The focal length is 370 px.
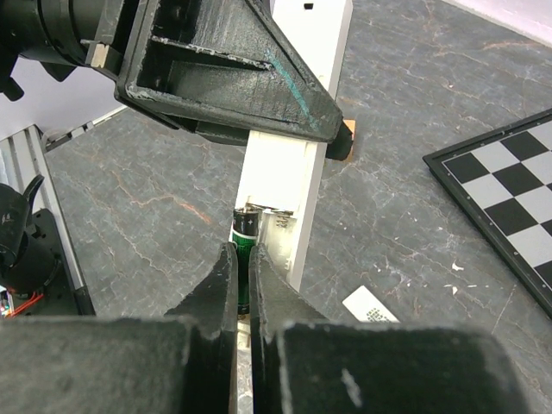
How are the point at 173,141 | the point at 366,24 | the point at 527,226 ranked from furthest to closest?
the point at 366,24 → the point at 173,141 → the point at 527,226

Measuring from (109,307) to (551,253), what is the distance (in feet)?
1.49

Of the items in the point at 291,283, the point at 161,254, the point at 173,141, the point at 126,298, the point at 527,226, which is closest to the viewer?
the point at 291,283

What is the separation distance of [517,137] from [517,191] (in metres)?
0.08

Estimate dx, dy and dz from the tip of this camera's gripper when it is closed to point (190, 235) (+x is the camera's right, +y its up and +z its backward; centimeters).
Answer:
(-9.3, -1.7, -30.2)

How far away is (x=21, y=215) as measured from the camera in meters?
0.37

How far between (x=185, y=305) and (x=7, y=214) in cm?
36.2

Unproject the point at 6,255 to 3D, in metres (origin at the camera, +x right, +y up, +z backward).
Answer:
(-0.264, -0.048, -0.345)

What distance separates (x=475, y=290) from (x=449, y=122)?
0.23 meters

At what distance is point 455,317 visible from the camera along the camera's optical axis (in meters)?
0.36

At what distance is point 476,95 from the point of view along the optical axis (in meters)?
0.52

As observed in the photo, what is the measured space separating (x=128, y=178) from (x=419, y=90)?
1.407ft

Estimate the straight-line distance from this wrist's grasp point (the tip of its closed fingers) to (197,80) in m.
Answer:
0.07

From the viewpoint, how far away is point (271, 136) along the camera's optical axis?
0.483 feet

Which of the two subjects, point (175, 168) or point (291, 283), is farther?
point (175, 168)

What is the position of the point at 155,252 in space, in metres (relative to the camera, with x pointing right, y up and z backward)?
(-0.147, -0.055, -0.444)

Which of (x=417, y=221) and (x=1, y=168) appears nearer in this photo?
(x=417, y=221)

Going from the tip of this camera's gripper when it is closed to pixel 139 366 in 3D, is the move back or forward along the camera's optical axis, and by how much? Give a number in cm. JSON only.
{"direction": "back", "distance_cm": 11.8}

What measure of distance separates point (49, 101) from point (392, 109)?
552 millimetres

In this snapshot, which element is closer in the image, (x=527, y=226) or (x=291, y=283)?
(x=291, y=283)

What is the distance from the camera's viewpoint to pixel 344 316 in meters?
0.38

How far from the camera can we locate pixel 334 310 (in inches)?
14.93

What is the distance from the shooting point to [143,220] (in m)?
0.47

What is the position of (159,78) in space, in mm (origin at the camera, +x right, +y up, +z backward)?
(-48, 53, -149)

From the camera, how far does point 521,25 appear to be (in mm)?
581

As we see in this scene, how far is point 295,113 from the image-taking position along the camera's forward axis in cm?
14.0

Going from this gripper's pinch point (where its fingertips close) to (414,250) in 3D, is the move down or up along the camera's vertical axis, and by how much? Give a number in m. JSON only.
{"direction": "down", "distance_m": 0.029}
